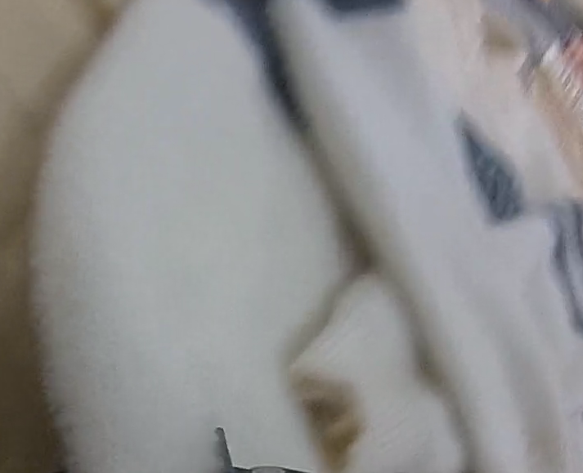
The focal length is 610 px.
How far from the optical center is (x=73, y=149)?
154 mm

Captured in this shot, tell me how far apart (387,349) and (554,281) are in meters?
0.244

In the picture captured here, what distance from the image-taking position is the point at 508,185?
458mm

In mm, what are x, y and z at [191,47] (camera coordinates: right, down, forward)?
(-35, -71, 220)

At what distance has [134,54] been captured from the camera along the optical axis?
193mm

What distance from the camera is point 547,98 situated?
78.5 centimetres

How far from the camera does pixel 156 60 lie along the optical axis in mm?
201

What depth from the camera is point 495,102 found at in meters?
0.549

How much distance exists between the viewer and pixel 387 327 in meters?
0.250

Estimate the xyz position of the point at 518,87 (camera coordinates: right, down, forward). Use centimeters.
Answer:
(24.1, -15.8, 60.3)

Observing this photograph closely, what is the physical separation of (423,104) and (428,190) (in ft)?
0.196

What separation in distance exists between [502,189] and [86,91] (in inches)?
13.73

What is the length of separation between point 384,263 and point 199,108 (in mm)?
104

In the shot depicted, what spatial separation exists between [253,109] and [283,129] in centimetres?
1.8

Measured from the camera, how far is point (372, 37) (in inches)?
12.65

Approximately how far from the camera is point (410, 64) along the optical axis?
33.6 centimetres

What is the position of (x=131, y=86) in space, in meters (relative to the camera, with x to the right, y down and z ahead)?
(-0.049, -0.048, 0.186)
